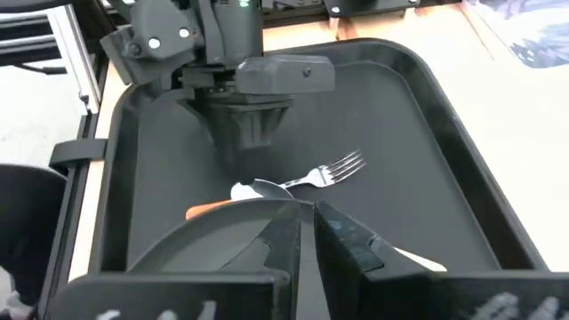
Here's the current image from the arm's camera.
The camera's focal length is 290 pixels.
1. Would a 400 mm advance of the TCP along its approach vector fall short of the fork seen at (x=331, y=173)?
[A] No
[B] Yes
A
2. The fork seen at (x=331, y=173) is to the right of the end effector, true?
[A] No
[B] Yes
B
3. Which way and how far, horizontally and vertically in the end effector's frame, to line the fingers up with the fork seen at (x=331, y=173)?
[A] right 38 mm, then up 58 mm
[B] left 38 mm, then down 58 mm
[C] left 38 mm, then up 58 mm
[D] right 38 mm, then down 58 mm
D
